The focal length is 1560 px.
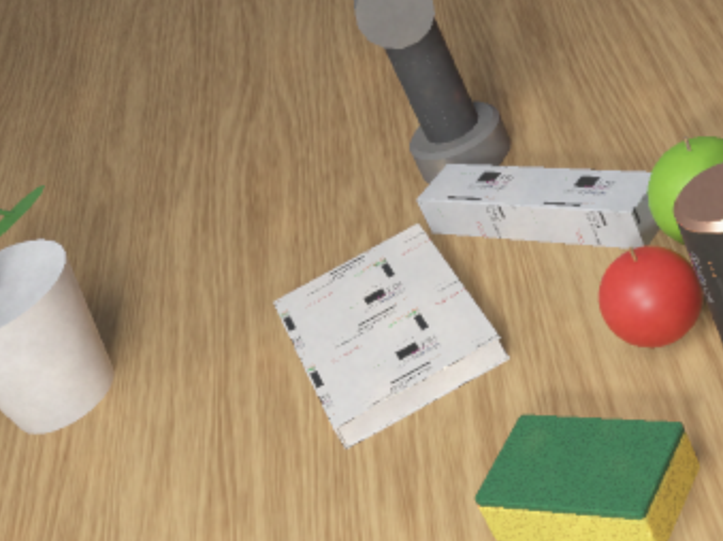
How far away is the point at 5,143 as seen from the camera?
5.581ft

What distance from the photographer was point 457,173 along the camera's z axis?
46.86 inches

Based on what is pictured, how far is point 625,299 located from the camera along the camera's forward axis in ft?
3.126

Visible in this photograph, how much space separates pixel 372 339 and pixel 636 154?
25.6 cm

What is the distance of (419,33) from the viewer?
1169 millimetres

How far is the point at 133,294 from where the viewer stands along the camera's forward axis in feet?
4.335

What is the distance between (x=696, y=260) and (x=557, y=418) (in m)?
0.124

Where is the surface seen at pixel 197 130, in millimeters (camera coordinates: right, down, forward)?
(-159, -135, 1528)

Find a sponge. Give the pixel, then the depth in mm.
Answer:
[589,484], 859 mm

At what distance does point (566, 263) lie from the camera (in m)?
1.099

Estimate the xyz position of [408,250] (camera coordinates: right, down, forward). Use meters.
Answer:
(0.035, -0.015, 1.160)

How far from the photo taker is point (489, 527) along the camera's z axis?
900 mm

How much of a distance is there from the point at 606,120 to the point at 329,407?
35.2 cm

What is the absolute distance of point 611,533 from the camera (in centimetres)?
84.8

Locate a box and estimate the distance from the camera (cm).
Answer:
[540, 205], 110.7 cm
